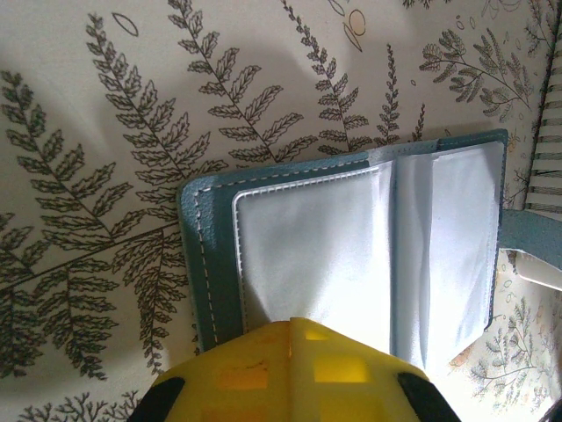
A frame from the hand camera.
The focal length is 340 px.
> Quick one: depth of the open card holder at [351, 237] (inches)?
Depth: 4.1 inches.
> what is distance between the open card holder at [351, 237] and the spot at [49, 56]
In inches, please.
3.3 inches
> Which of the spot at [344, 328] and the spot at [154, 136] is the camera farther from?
I think the spot at [344, 328].
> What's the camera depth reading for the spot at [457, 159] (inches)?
It's roughly 5.1 inches from the lens.
